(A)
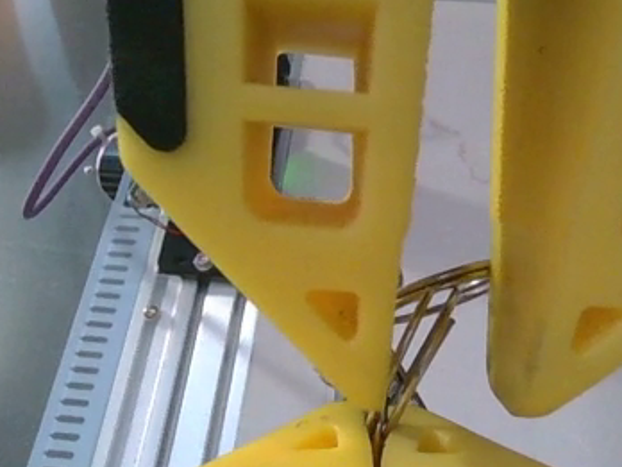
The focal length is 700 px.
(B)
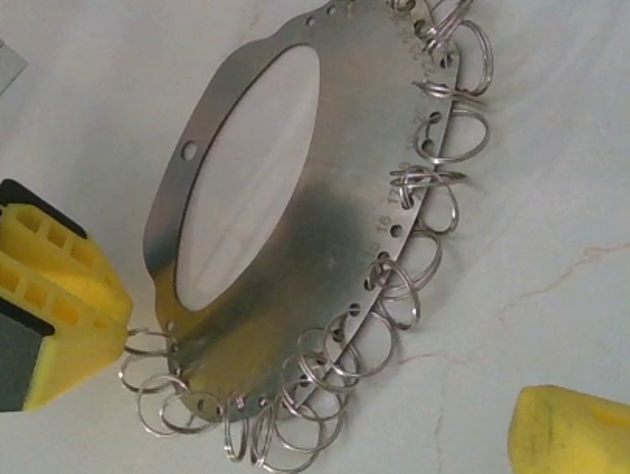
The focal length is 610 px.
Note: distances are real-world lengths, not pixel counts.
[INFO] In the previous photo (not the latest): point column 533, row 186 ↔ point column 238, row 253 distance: 3 cm
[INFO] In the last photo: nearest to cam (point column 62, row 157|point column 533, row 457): Point column 533, row 457
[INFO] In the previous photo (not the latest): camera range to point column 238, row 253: 7 cm
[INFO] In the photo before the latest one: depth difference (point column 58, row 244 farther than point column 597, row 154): 48 cm
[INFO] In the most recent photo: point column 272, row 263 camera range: 22 cm
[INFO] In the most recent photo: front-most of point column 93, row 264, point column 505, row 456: Point column 505, row 456
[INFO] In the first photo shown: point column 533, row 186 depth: 8 cm
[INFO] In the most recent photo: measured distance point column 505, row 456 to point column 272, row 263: 10 cm
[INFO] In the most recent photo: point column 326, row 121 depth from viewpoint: 22 cm
